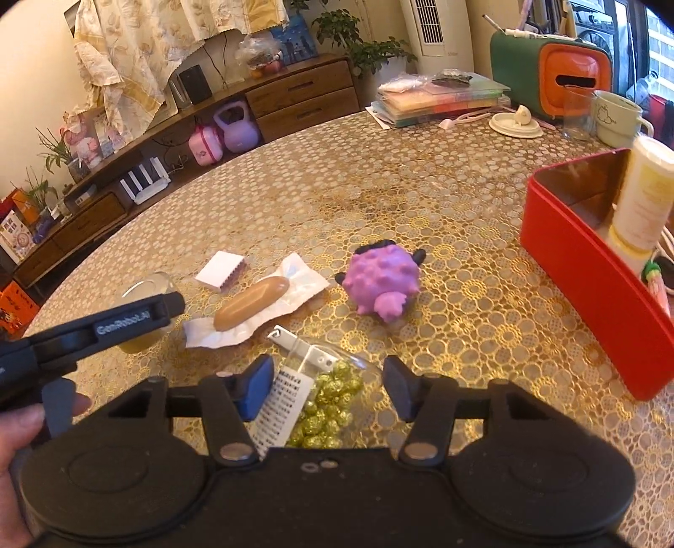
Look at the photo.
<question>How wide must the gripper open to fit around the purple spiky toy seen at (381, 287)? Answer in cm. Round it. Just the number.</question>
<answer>5</answer>
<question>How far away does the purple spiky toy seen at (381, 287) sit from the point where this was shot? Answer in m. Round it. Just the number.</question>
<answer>0.19</answer>
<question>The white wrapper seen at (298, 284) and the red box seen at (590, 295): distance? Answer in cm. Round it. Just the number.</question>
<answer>22</answer>
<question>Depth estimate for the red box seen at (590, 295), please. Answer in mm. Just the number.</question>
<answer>155</answer>
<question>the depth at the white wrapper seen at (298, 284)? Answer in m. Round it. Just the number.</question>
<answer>0.25</answer>
